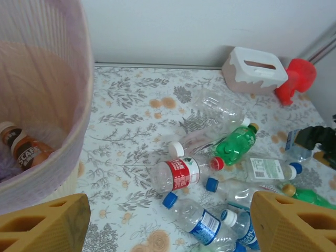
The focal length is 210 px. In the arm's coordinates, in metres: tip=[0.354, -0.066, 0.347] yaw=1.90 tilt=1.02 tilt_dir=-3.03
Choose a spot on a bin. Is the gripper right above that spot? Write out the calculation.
Bin: at (79, 126)
Going straight down, the gripper lands at: (110, 238)
Offset right in the picture ≈ -0.052 m
Offset up in the picture ≈ 0.058 m
Picture right, in the arm's axes = (cos(yaw), sin(yaw)) = (cos(1.90), sin(1.90)) = (-0.323, 0.946)
Picture up, in the arm's axes = (-sin(yaw), cos(yaw)) = (-0.946, -0.323)
Move = offset right × picture right + offset up × picture up = -0.052 × (-0.323, 0.946) + 0.058 × (-0.946, -0.323) = (-0.038, -0.068) m
New position = tip + move = (0.354, -0.066) + (-0.038, -0.068) = (0.316, -0.134) m
Distance to move = √((-0.038)² + (-0.068)²) = 0.078 m
Lined up (within 0.02 m)? 0.078 ≥ 0.02, so no
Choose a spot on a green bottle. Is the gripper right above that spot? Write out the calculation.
Green bottle: at (236, 143)
Going straight down, the gripper lands at: (110, 238)
Offset right in the picture ≈ 0.272 m
Offset up in the picture ≈ 0.206 m
Picture right, in the arm's axes = (cos(yaw), sin(yaw)) = (cos(1.90), sin(1.90)) = (-0.323, 0.946)
Picture up, in the arm's axes = (-sin(yaw), cos(yaw)) = (-0.946, -0.323)
Move = offset right × picture right + offset up × picture up = 0.272 × (-0.323, 0.946) + 0.206 × (-0.946, -0.323) = (-0.283, 0.191) m
New position = tip + move = (0.354, -0.066) + (-0.283, 0.191) = (0.071, 0.125) m
Distance to move = √((-0.283)² + 0.191²) = 0.341 m
Lined up (within 0.02 m)? 0.341 ≥ 0.02, so no
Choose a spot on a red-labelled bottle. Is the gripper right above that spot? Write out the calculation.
Red-labelled bottle: at (178, 175)
Going straight down, the gripper lands at: (110, 238)
Offset right in the picture ≈ 0.111 m
Offset up in the picture ≈ 0.109 m
Picture right, in the arm's axes = (cos(yaw), sin(yaw)) = (cos(1.90), sin(1.90)) = (-0.323, 0.946)
Picture up, in the arm's axes = (-sin(yaw), cos(yaw)) = (-0.946, -0.323)
Move = offset right × picture right + offset up × picture up = 0.111 × (-0.323, 0.946) + 0.109 × (-0.946, -0.323) = (-0.139, 0.070) m
New position = tip + move = (0.354, -0.066) + (-0.139, 0.070) = (0.215, 0.004) m
Distance to move = √((-0.139)² + 0.070²) = 0.156 m
Lined up (within 0.02 m)? 0.156 ≥ 0.02, so no
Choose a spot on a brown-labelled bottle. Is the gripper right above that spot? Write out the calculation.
Brown-labelled bottle: at (21, 150)
Going straight down, the gripper lands at: (110, 238)
Offset right in the picture ≈ -0.168 m
Offset up in the picture ≈ 0.126 m
Picture right, in the arm's axes = (cos(yaw), sin(yaw)) = (cos(1.90), sin(1.90)) = (-0.323, 0.946)
Picture up, in the arm's axes = (-sin(yaw), cos(yaw)) = (-0.946, -0.323)
Move = offset right × picture right + offset up × picture up = -0.168 × (-0.323, 0.946) + 0.126 × (-0.946, -0.323) = (-0.065, -0.200) m
New position = tip + move = (0.354, -0.066) + (-0.065, -0.200) = (0.289, -0.266) m
Distance to move = √((-0.065)² + (-0.200)²) = 0.210 m
Lined up (within 0.02 m)? 0.210 ≥ 0.02, so no
